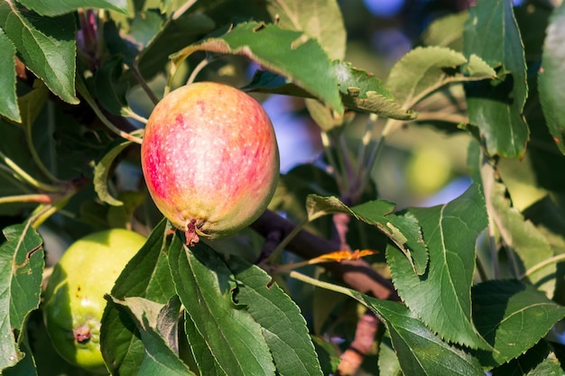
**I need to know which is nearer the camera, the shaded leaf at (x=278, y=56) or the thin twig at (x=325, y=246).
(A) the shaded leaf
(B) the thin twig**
A

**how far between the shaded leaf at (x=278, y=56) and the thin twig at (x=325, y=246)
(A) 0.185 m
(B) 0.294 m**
A

